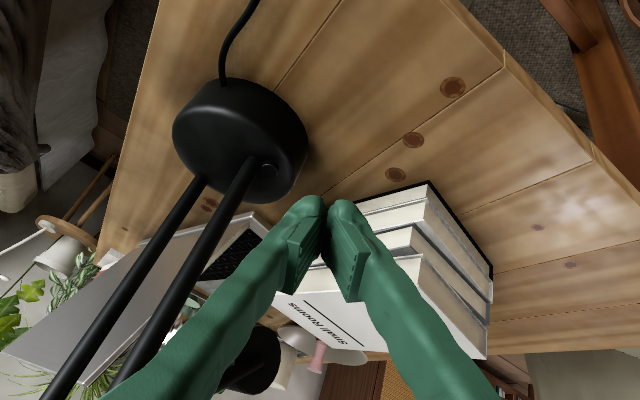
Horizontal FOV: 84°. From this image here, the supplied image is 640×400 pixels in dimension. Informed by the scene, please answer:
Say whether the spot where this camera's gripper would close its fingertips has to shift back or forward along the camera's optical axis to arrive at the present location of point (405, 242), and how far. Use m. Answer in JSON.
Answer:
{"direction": "forward", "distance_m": 0.100}

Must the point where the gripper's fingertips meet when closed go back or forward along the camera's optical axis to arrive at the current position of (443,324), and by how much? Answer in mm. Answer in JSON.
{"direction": "back", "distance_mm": 70}

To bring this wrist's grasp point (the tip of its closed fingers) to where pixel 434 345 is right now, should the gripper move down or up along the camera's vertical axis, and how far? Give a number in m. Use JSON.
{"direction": "down", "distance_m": 0.028}

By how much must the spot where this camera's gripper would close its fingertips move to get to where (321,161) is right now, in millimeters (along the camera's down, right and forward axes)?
(-48, -1, 148)

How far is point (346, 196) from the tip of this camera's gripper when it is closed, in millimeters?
179

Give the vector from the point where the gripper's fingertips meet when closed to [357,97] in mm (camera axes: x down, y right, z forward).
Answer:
(-88, 26, 84)

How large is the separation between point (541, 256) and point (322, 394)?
2.092m

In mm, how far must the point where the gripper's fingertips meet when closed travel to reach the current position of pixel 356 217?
24

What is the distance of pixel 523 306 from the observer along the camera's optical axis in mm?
412

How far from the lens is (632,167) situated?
1.494ft

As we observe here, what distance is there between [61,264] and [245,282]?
1.709 metres

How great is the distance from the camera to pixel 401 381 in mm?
1919

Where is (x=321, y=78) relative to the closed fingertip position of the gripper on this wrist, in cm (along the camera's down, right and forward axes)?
(-10.1, -0.1, 8.1)

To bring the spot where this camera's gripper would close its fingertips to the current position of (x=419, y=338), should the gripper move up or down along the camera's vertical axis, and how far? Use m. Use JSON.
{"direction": "down", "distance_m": 0.028}

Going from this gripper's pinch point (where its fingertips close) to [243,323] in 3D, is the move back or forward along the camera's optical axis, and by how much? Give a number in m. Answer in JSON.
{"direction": "back", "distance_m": 0.072}

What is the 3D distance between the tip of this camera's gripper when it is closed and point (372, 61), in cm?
12.5

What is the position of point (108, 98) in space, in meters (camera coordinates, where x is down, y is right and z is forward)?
(-0.435, -0.906, 1.512)

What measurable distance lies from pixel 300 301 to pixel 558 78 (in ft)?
3.108

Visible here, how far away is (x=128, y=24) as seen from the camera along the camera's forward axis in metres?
1.184

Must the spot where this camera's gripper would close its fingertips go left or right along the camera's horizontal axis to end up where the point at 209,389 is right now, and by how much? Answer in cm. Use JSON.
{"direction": "left", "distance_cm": 3.1}
